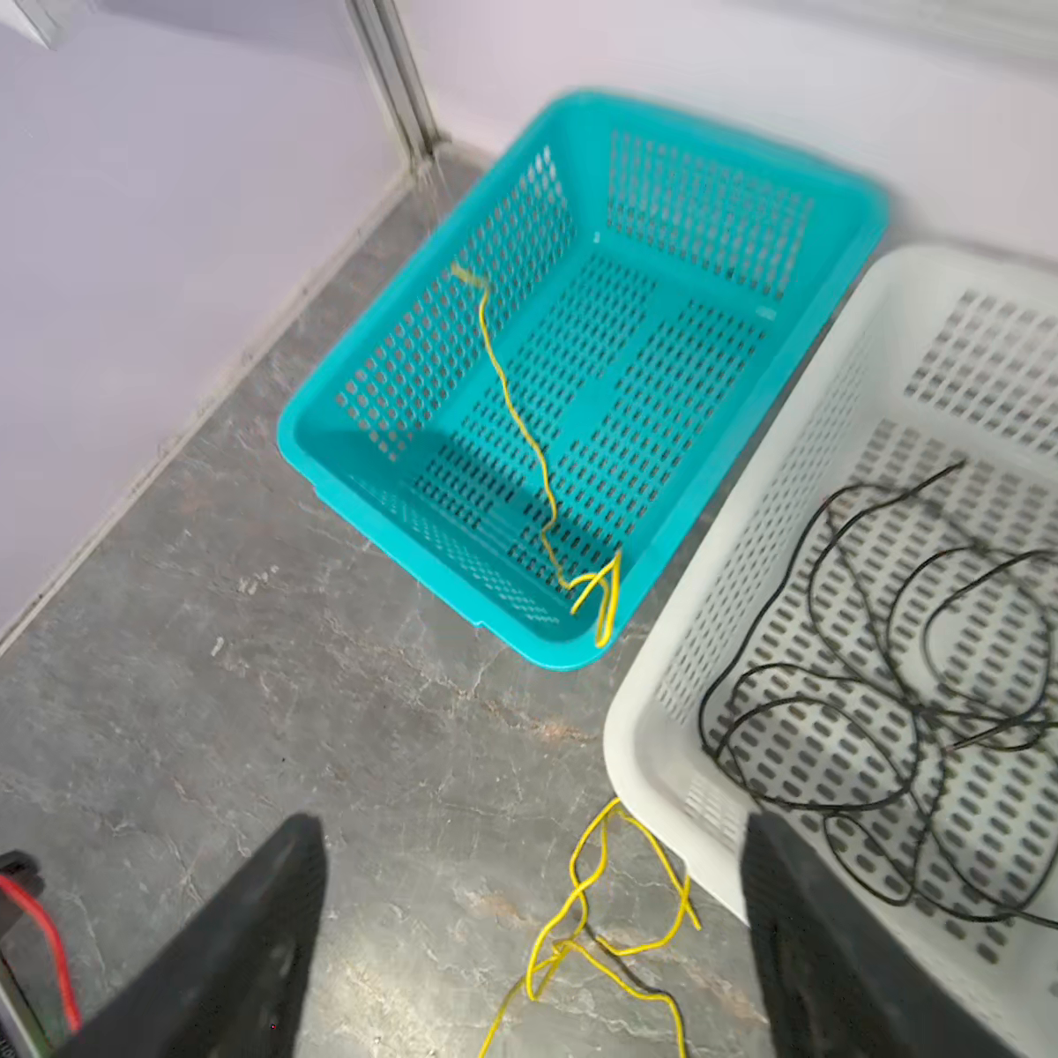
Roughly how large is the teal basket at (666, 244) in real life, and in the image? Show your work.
Physical size ~ 35.4 cm
Edges: (415, 576), (721, 127)
Size in the image = sqrt((721 - 415)**2 + (576 - 127)**2) = 543 px
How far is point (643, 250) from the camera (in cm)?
50.7
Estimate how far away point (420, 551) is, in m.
0.340
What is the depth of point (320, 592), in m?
0.462
